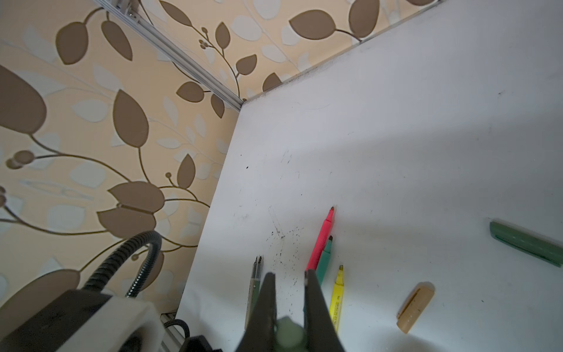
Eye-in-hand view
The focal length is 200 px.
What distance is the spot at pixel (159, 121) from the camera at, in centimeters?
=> 61.8 centimeters or so.
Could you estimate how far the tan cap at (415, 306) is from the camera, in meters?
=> 0.233 meters from the camera.
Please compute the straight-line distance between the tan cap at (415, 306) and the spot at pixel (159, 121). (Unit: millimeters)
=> That's roughly 738 millimeters.
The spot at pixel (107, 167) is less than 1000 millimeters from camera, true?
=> yes
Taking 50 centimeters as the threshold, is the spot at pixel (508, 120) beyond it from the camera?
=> no
